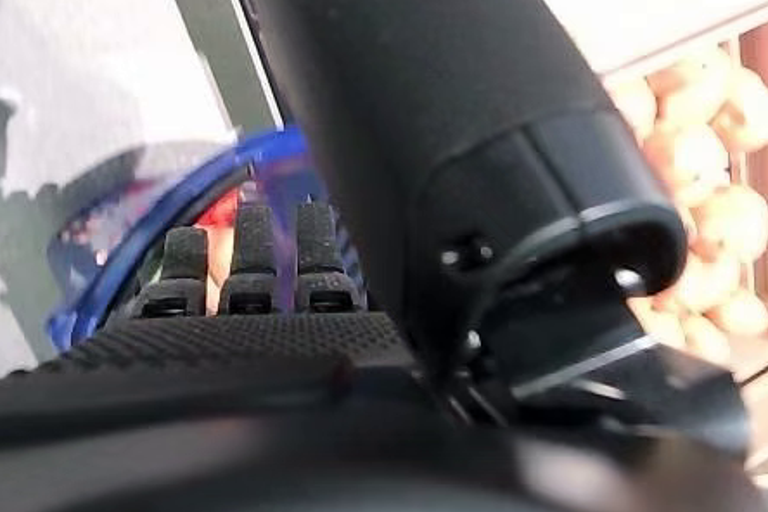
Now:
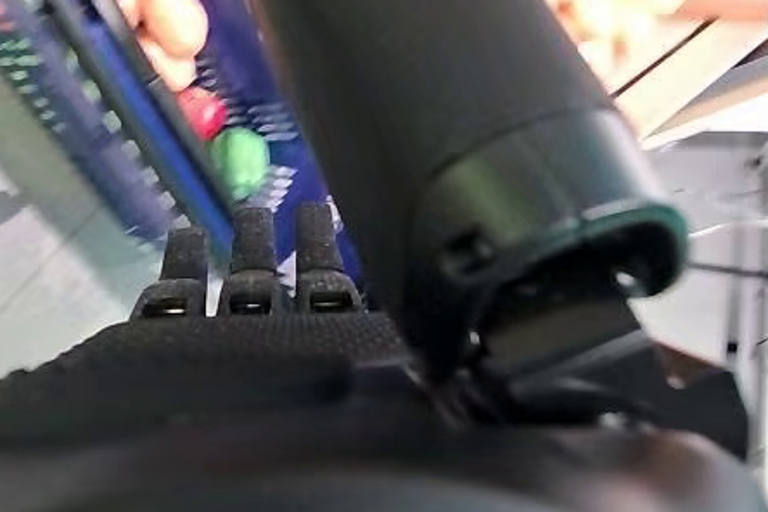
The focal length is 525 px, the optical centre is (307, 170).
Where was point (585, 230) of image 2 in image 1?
on the gripper
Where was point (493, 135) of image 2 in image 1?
on the gripper
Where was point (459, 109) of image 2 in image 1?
on the gripper
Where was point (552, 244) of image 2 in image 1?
on the gripper
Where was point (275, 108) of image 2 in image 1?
hidden
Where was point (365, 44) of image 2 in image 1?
on the gripper
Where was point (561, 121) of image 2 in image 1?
on the gripper
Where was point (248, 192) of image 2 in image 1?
hidden
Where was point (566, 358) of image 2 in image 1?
on the gripper
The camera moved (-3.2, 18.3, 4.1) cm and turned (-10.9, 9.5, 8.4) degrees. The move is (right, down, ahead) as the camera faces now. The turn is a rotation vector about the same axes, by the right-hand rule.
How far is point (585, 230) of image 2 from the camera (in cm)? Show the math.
In image 1: it moves with the camera, so can't triangulate
Estimated depth: about 5.2 cm
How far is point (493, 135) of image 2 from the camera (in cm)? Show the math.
In image 1: it moves with the camera, so can't triangulate
Estimated depth: about 5.6 cm
